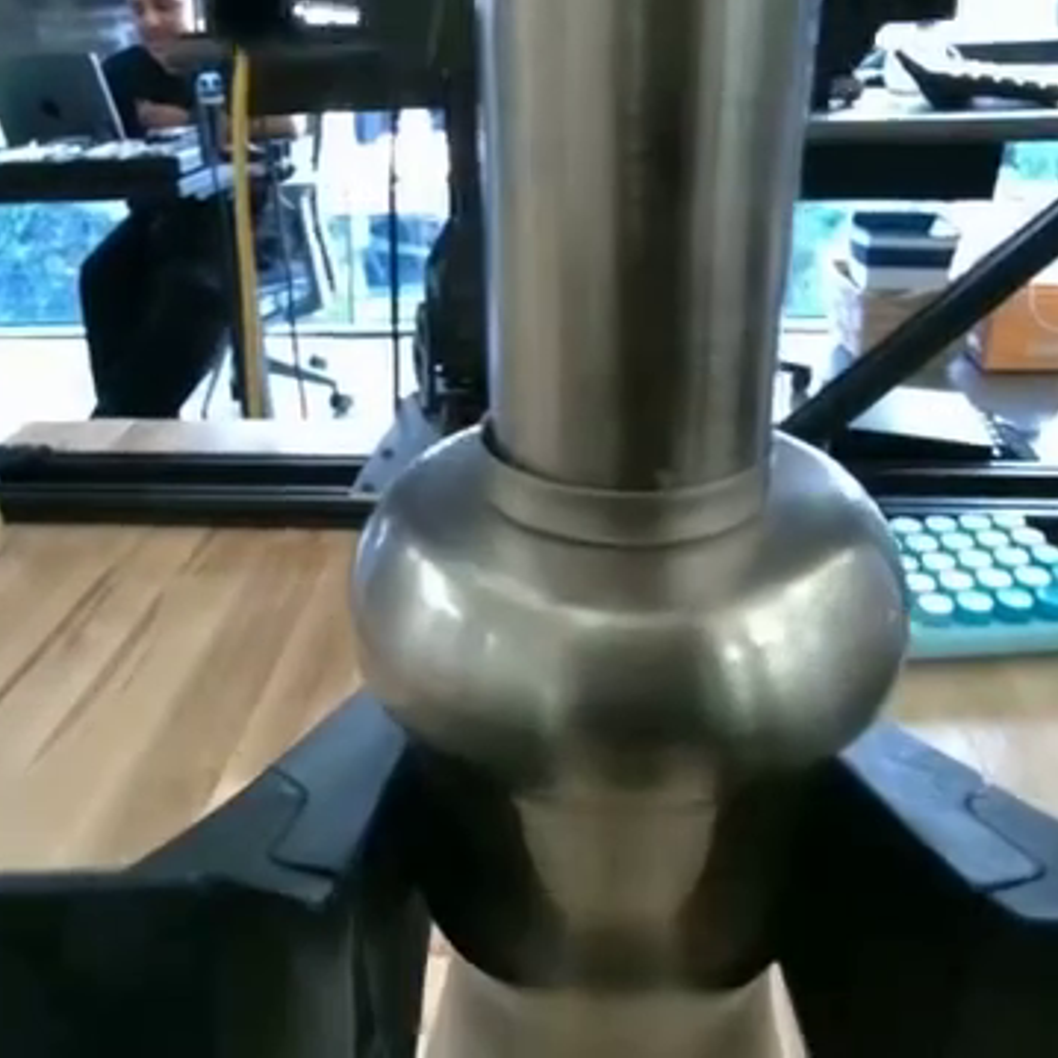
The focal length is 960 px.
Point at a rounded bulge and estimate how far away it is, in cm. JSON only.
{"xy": [614, 673], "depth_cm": 6.4}
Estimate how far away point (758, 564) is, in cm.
6.7
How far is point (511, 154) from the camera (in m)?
0.061
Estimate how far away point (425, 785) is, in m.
0.078
